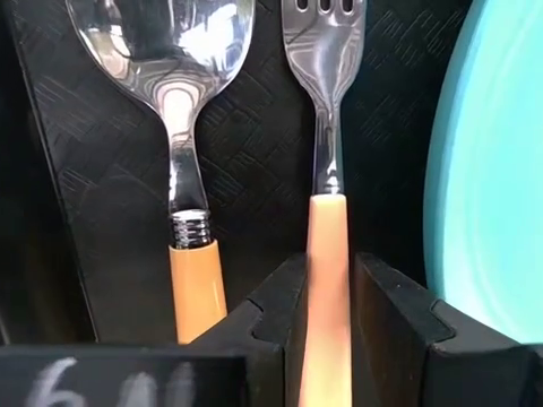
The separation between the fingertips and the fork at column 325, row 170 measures 3 centimetres.
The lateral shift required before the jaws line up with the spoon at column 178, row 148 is 4 centimetres left.
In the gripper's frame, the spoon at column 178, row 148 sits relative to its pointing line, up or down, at 4 centimetres up.
